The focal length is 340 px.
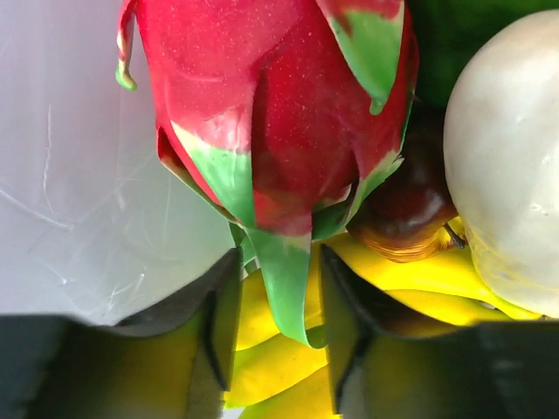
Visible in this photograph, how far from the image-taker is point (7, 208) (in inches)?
4.72

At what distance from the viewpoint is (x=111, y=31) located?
12.6cm

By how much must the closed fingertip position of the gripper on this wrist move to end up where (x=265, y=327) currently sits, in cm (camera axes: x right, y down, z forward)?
(-0.7, 3.8, 1.6)

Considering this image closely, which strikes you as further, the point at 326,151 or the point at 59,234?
the point at 59,234

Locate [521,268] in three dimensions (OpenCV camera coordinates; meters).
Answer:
(0.067, 0.016, 0.095)

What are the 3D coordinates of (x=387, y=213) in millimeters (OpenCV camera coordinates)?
(44, 1, 146)

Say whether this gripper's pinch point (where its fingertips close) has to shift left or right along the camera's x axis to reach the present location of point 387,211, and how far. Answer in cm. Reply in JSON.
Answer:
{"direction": "right", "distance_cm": 4.5}

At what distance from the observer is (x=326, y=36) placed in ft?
0.26

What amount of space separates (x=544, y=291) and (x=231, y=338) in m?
0.10

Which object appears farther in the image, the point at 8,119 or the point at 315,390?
the point at 315,390

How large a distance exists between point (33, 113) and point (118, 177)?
3.7 cm

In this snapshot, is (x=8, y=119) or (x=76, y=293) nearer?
(x=8, y=119)

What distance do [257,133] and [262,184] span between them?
0.02 m

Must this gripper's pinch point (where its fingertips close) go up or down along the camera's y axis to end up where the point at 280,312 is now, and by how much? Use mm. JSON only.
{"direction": "down", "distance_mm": 27}

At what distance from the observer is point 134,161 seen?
0.15 metres

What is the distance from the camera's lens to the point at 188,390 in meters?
0.07

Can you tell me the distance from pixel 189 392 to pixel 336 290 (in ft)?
0.16

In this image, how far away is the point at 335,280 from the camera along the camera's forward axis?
0.339ft

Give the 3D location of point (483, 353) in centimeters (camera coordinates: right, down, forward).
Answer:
(1.9, 1.4, 3.3)

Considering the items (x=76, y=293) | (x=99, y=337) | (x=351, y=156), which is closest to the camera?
(x=99, y=337)

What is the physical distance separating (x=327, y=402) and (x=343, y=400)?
0.11 metres

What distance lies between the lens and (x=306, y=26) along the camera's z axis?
0.255 ft

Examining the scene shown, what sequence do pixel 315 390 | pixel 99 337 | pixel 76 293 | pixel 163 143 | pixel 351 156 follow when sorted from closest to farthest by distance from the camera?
pixel 99 337, pixel 351 156, pixel 163 143, pixel 76 293, pixel 315 390

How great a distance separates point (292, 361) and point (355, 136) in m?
0.13

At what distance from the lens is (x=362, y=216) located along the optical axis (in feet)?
0.51

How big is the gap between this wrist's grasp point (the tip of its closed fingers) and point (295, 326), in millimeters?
34

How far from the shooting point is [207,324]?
0.263ft
